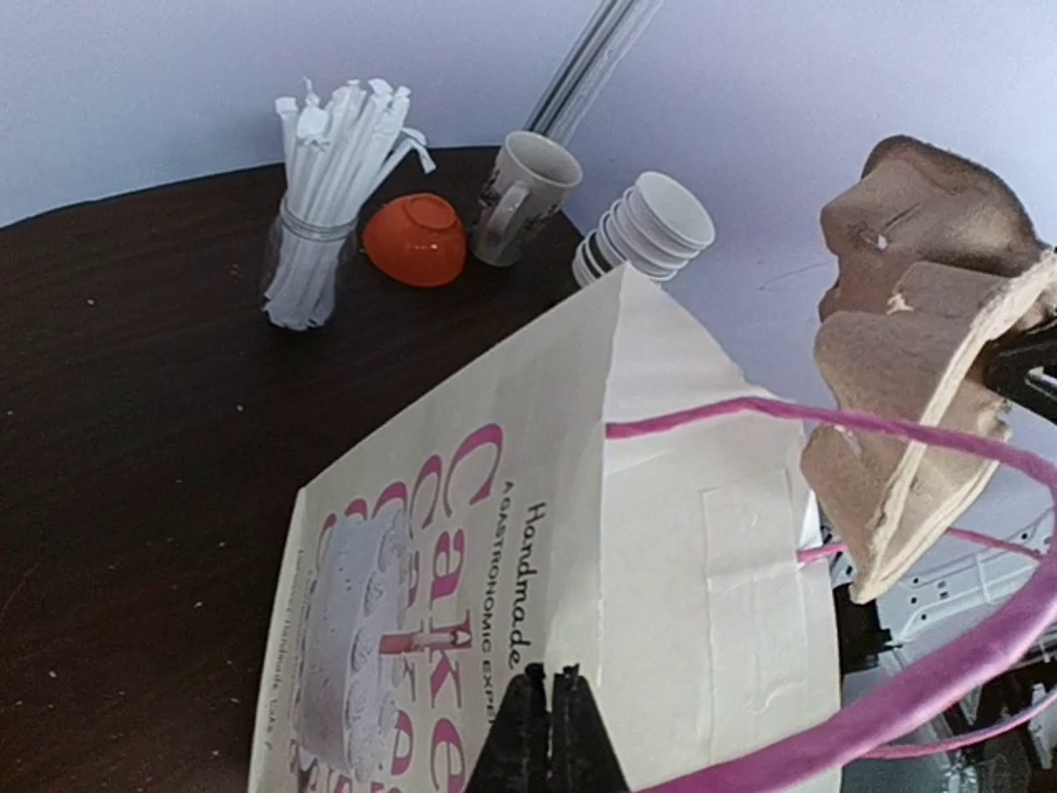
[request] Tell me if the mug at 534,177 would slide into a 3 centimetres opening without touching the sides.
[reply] No
